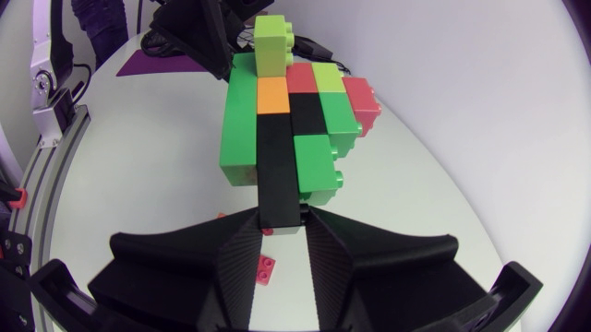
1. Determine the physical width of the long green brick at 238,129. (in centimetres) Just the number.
2.1
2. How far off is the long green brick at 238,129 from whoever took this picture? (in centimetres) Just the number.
12.4
